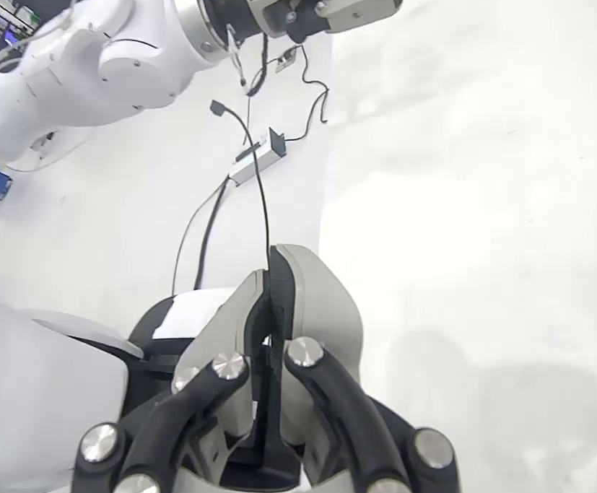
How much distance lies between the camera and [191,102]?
6.911ft

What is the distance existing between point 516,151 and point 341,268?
0.485 ft

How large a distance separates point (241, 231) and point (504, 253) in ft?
3.959

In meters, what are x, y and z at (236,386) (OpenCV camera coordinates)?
(-0.014, 0.032, 0.078)

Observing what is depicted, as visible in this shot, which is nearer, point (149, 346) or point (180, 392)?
point (180, 392)

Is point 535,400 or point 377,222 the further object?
point 377,222

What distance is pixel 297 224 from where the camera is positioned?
124.4 cm

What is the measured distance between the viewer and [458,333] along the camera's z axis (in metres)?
0.236

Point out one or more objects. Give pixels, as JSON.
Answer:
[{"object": "zip tie", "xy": [266, 214]}]

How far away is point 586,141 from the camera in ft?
0.776

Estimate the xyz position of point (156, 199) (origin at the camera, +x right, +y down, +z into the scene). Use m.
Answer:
(-0.776, -0.273, 1.841)

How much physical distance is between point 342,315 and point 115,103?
343mm

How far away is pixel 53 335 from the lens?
1.276ft

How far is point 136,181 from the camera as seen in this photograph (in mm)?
2054

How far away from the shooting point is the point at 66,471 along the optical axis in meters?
0.375

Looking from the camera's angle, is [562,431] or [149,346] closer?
[562,431]

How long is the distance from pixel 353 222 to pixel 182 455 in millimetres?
268

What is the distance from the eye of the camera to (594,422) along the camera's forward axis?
0.183 metres
